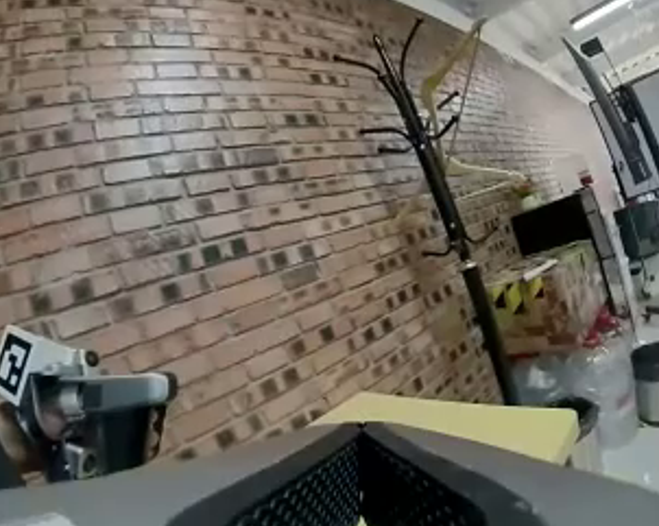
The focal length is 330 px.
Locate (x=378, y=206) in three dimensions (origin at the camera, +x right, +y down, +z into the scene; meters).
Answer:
(0.173, -0.203, 1.149)

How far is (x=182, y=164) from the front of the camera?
0.811 m

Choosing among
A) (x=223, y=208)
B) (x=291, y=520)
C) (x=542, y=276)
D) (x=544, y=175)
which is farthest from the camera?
(x=544, y=175)

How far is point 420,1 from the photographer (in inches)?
69.16

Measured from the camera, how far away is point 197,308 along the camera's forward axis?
30.05 inches

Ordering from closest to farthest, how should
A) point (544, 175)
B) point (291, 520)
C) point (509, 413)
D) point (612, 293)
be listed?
point (291, 520) < point (509, 413) < point (612, 293) < point (544, 175)

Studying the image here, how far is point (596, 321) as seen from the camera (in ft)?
3.724

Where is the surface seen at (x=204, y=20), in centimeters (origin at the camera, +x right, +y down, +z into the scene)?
(-42.7, -79.3, 91.9)

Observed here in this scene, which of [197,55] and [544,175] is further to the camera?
[544,175]

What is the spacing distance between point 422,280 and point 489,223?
2.125 feet

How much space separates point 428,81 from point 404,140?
0.483 m

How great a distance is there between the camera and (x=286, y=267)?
2.987 ft

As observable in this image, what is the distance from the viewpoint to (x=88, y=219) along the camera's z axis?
26.35 inches

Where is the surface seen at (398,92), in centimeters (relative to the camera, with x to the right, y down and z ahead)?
(19.9, -51.1, 90.4)

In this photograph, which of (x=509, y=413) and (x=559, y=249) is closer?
(x=509, y=413)

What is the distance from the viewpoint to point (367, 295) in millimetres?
1038

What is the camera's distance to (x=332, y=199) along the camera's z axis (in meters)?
1.047

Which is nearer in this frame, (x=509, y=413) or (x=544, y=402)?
(x=509, y=413)

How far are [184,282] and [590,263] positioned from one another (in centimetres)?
158.3

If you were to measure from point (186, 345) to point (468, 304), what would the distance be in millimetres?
1085

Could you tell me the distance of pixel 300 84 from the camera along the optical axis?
1076 millimetres

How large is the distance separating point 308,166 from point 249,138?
0.665ft

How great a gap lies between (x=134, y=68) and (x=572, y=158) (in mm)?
2541
